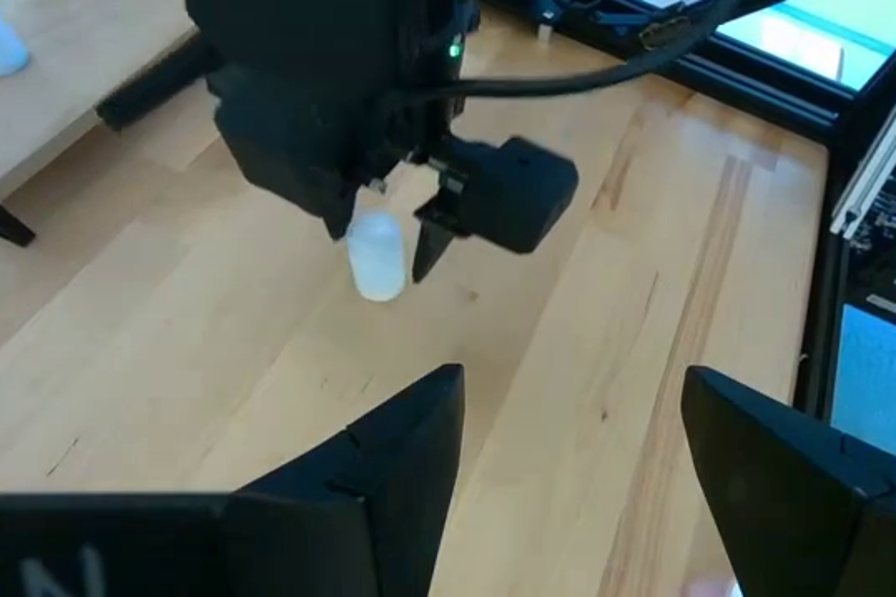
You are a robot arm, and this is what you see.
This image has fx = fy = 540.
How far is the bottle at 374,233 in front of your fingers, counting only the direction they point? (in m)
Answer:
about 0.219 m
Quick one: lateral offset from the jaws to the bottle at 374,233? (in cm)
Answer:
10.1 cm to the left
